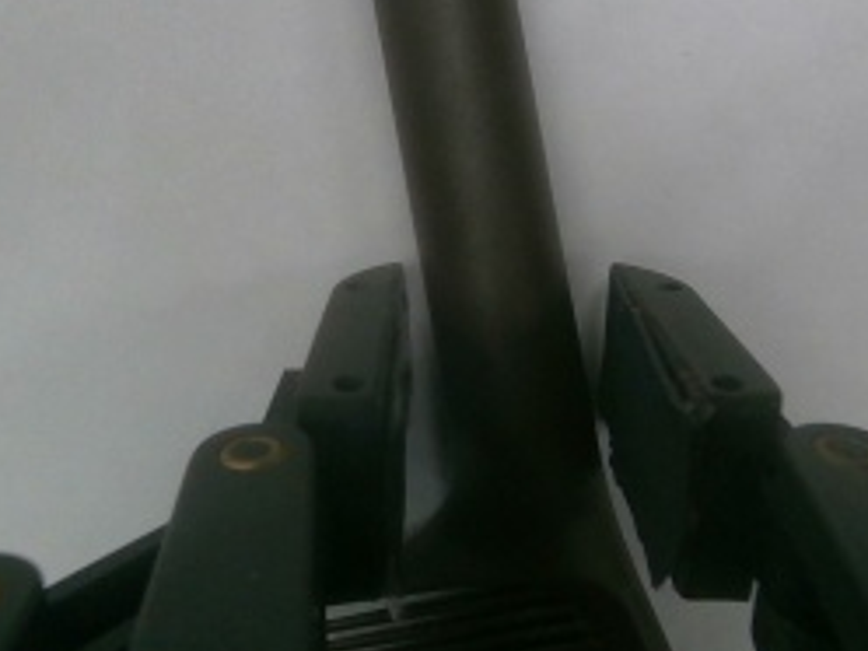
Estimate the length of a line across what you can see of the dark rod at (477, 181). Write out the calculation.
Actual span ≈ 1.5 cm
Endpoints: (412, 192), (544, 171)
Apparent span = √((544 - 412)² + (192 - 171)²) = 134 px
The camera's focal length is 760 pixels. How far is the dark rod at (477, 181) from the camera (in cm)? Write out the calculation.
Depth = focal length × actual span / apparent span = 760 × 1.5 / 134 = 8.5 cm
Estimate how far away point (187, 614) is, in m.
0.050
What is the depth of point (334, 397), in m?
0.069
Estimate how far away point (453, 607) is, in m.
0.083
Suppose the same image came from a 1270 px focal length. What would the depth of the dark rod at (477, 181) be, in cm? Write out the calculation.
Depth = focal length × actual span / apparent span = 1270 × 1.5 / 134 = 14.2 cm
